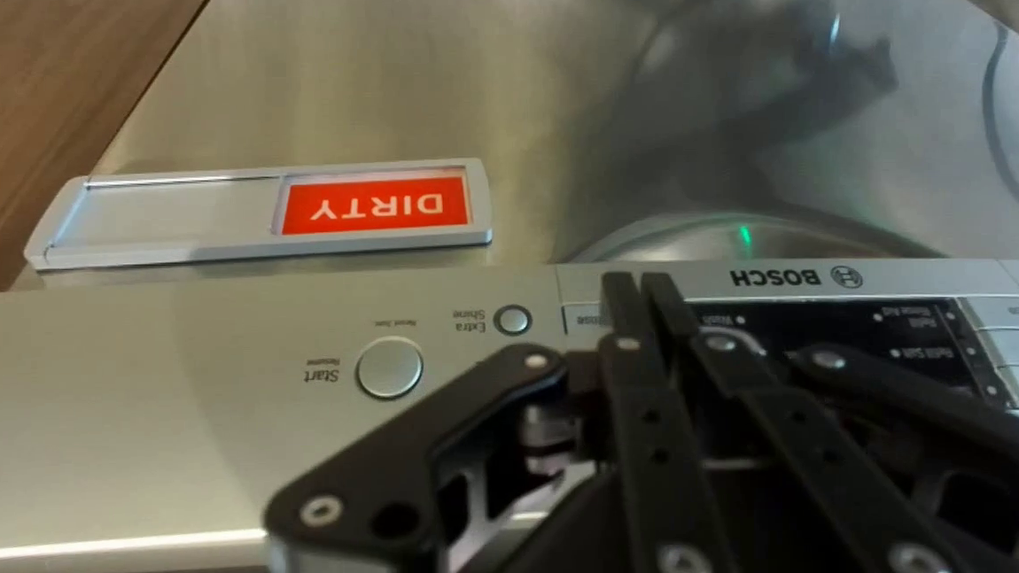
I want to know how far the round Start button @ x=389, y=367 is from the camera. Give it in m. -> 0.207m.
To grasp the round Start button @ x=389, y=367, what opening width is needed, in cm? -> 2.1cm.
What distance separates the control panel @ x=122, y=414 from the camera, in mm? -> 197mm.
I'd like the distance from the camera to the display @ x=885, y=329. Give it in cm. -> 23.1cm.
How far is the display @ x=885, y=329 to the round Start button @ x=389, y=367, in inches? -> 6.8in.
